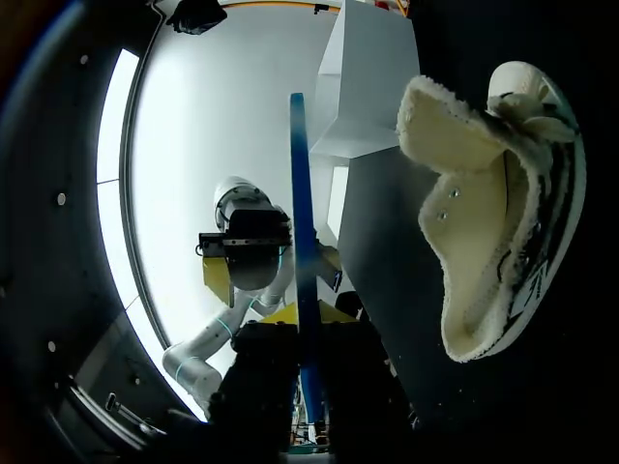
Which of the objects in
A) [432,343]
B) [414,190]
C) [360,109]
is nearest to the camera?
[432,343]

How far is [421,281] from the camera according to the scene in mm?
257

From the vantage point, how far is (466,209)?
11.6cm

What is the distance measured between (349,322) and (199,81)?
1.890 meters

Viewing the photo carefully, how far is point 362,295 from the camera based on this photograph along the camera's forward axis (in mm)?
476

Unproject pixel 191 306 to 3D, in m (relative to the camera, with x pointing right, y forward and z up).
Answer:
(-1.276, 1.821, -0.827)

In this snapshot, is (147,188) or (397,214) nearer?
(397,214)

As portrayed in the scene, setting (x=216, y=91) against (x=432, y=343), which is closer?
(x=432, y=343)

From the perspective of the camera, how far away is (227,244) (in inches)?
8.39

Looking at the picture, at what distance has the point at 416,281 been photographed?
0.269 m

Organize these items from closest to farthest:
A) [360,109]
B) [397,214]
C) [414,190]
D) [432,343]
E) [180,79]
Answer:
[432,343]
[360,109]
[414,190]
[397,214]
[180,79]

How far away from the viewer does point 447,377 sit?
0.504 feet

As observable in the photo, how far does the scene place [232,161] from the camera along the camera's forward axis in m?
1.429

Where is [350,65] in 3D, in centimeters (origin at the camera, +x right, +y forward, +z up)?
(6.0, 22.5, 24.6)

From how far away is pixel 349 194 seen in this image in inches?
25.17

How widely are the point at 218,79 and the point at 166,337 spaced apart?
10.119 ft

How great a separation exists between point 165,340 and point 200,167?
8.028 ft

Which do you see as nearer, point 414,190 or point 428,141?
point 428,141

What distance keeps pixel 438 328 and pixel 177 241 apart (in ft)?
6.407

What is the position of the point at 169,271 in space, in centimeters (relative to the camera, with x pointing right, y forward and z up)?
(-141.2, 166.7, -41.0)

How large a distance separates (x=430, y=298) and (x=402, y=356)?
0.387ft

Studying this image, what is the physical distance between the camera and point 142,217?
1.470m

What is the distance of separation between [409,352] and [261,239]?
27.6 cm
